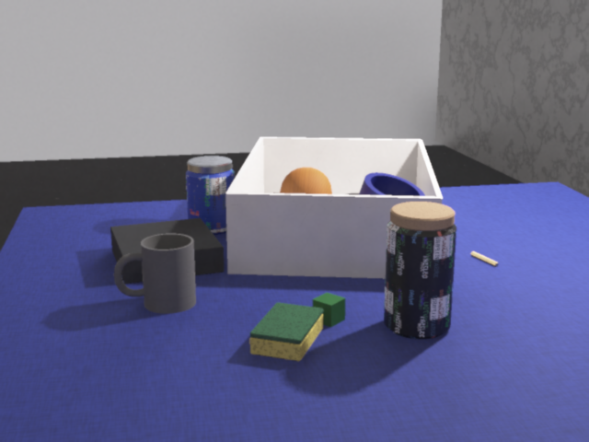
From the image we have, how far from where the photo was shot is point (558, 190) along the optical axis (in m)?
1.60

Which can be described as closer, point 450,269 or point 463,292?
point 450,269

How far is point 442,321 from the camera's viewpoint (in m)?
0.94

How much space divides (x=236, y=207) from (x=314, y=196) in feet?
0.37

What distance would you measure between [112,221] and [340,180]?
1.394ft

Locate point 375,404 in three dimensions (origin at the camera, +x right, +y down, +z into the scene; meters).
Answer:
(0.082, 0.185, 0.806)

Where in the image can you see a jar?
[209,191]

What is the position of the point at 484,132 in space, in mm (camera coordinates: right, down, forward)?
(1298, -607, 5458)

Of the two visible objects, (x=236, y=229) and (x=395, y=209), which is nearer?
(x=395, y=209)

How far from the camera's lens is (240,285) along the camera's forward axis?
111.0 cm

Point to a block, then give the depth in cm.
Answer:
(330, 308), 97.3 cm

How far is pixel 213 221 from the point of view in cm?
131.1

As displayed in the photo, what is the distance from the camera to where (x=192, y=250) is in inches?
40.30

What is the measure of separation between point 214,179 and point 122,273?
24.4 centimetres

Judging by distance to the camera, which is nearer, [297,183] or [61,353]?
[61,353]

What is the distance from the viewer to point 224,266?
1.16 m

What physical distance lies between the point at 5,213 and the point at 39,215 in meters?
3.16

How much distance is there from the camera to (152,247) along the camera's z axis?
1.05 metres

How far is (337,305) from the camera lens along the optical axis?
3.219 ft
